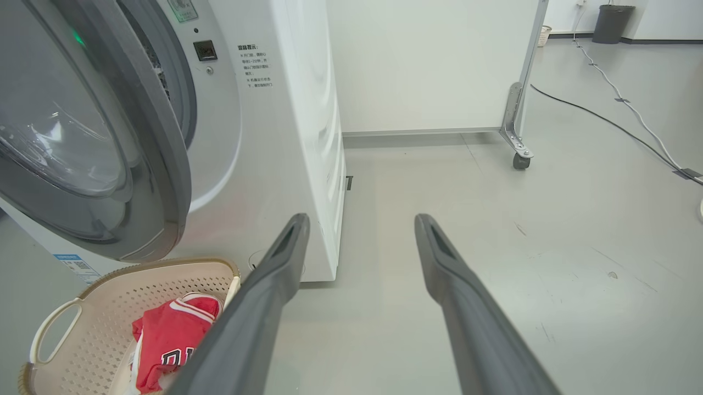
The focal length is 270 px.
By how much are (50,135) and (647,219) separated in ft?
4.143

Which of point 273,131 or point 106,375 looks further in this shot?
point 106,375

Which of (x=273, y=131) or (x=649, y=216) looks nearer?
(x=273, y=131)

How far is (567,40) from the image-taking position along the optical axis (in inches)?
92.92

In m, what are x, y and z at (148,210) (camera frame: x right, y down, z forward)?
(-0.211, -0.006, 0.279)

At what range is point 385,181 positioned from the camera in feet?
2.920

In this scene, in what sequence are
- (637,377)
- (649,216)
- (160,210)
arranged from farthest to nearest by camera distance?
(649,216), (637,377), (160,210)

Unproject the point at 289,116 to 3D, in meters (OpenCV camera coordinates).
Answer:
(-0.075, -0.125, 0.335)

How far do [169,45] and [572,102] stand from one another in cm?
165.5

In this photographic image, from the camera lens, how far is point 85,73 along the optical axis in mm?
180

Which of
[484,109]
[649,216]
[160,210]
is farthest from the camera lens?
[484,109]

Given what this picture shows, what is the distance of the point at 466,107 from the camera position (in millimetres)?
902

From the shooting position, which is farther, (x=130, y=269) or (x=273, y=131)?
(x=130, y=269)

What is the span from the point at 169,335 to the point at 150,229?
208 mm

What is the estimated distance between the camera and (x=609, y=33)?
208.4 cm

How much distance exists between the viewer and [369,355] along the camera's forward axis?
47.5 cm

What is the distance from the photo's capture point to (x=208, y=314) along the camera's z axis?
0.463m

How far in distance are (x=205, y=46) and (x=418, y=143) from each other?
0.902 metres

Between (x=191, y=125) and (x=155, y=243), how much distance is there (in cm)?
16.3

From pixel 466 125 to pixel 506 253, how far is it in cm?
52.4

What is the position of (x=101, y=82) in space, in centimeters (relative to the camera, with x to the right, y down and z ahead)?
(-17.6, -9.5, 18.4)

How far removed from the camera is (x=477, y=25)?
74.0cm

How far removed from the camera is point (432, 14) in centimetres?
73.2
